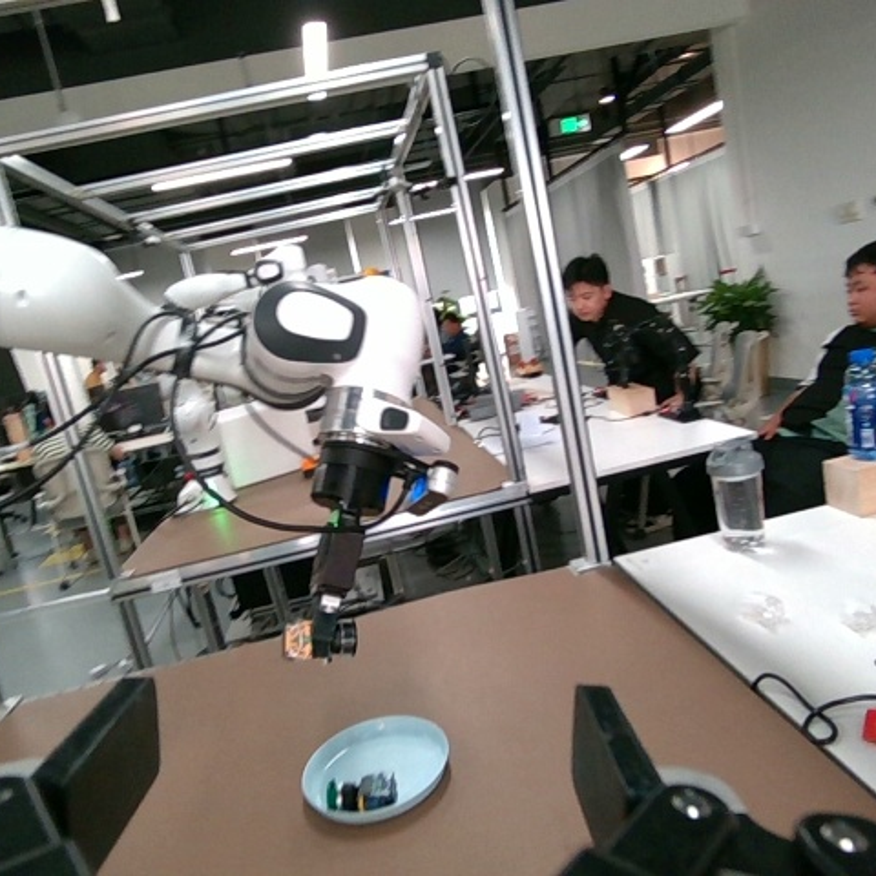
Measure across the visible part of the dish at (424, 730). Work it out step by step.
Actual size: about 18.3 cm
Opposite edges: (304, 794), (448, 746)
Apparent size = sqrt((448 - 304)^2 + (794 - 746)^2) = 152 px
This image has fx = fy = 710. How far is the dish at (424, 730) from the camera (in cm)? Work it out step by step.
Distance = focal length * actual size / apparent size = 710 * 18.3 / 152 = 85.5 cm
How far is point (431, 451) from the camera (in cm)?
62.5
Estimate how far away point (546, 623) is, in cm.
118.0
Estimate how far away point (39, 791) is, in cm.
10.8
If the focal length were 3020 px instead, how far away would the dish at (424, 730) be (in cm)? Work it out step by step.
Distance = focal length * actual size / apparent size = 3020 * 18.3 / 152 = 363.6 cm
